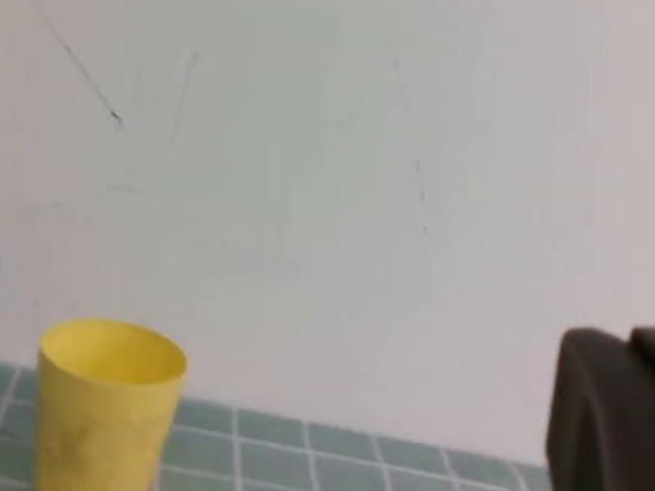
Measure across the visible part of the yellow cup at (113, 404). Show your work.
Actual span: about 7.4 cm
Edges: (36, 403), (177, 406)
Span in pixels = sqrt((177 - 36)^2 + (406 - 403)^2) = 141 px
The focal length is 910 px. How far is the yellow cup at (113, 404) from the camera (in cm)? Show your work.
Distance = focal length * actual span / span in pixels = 910 * 7.4 / 141 = 47.8 cm
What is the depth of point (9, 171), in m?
0.607
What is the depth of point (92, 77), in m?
0.595
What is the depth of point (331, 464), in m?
0.594
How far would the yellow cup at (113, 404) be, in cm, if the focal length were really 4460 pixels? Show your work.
Distance = focal length * actual span / span in pixels = 4460 * 7.4 / 141 = 234.1 cm
